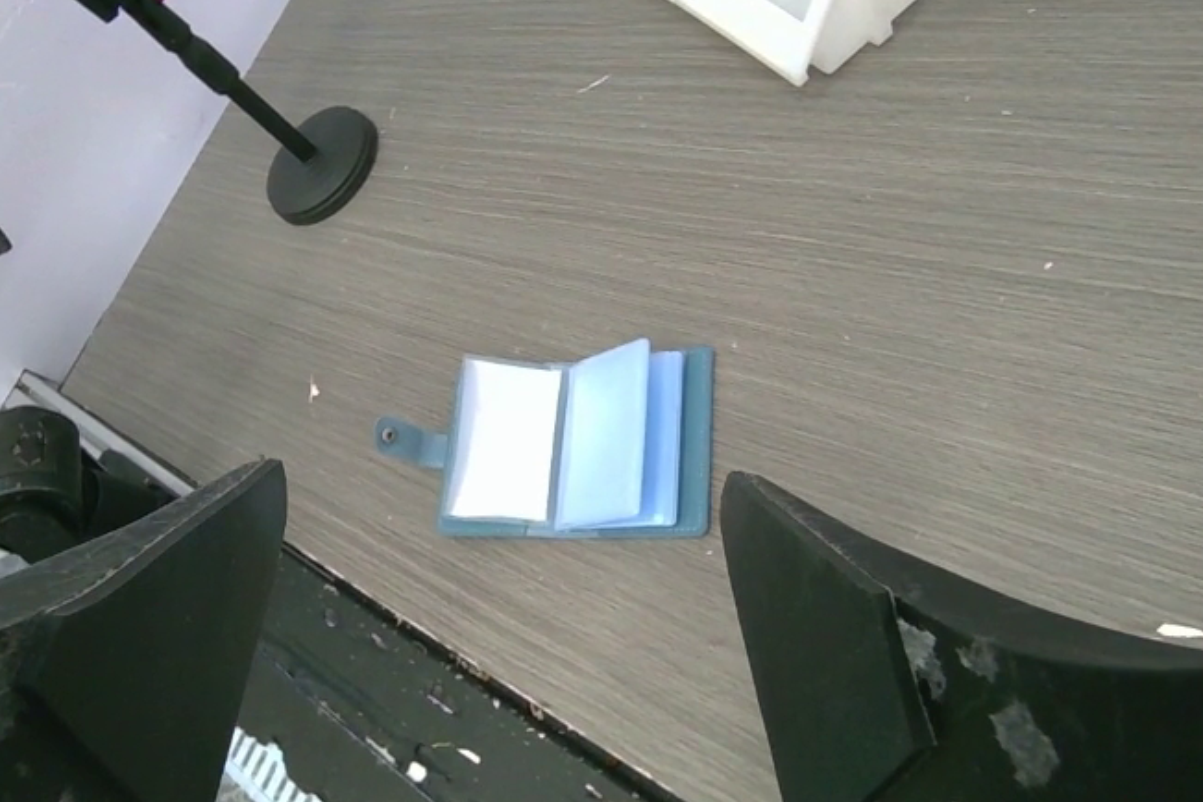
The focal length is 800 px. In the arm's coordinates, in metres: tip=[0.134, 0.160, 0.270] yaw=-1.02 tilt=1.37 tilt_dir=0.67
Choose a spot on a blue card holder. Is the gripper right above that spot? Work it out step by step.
Blue card holder: pixel (416, 446)
Going straight down, the gripper lands at: (801, 662)
Error right in the image ~ -0.207 m
Error up in the image ~ 0.141 m
Image right, in the arm's axes = (cos(yaw), sin(yaw)) = (cos(-1.02), sin(-1.02)) = (0.523, -0.852)
Image up, in the arm's axes = (-sin(yaw), cos(yaw)) = (0.852, 0.523)
Move = error right * image right + error up * image up = -0.207 * (0.523, -0.852) + 0.141 * (0.852, 0.523) = (0.012, 0.250) m
Goal = tip + move = (0.134, 0.160) + (0.012, 0.250) = (0.146, 0.410) m
Length of the move = sqrt(0.012**2 + 0.250**2) = 0.250 m
Lined up (within 0.02 m)? 0.250 >= 0.02, so no
